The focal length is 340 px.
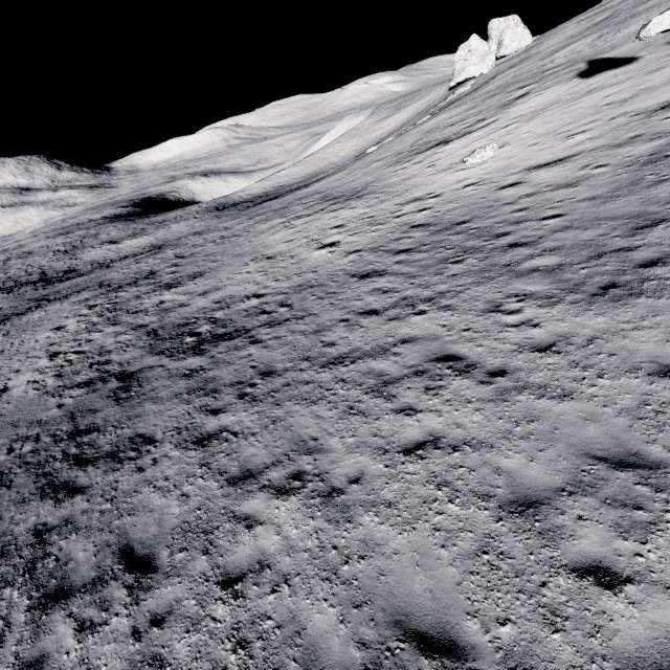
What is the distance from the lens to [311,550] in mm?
6000

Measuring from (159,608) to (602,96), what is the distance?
1189 inches

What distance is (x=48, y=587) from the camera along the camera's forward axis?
6973 millimetres

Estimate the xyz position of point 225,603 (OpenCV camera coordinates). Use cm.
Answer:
(-186, 458, 571)

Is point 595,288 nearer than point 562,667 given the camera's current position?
No

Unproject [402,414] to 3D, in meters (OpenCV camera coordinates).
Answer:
(1.59, 1.86, 7.88)

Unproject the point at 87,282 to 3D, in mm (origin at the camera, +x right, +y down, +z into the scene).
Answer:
(-26329, -5622, 35625)

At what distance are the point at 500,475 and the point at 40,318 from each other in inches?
1333

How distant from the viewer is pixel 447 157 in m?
24.3

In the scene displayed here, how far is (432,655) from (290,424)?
5361 millimetres

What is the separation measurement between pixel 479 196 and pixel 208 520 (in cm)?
1775

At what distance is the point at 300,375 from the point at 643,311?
8.85m

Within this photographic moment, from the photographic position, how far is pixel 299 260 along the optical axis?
772 inches

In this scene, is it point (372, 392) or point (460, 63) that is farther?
point (460, 63)

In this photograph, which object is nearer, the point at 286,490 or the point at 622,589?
the point at 622,589

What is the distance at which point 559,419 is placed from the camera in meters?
6.51

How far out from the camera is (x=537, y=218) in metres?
13.1

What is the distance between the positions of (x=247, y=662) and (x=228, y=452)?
4341 millimetres

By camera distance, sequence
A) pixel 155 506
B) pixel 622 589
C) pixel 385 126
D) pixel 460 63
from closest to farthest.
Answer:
1. pixel 622 589
2. pixel 155 506
3. pixel 460 63
4. pixel 385 126

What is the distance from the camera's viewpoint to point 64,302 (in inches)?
1162

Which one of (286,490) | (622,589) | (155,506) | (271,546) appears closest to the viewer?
(622,589)

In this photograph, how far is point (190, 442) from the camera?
9438 millimetres

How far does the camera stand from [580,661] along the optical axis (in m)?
3.97
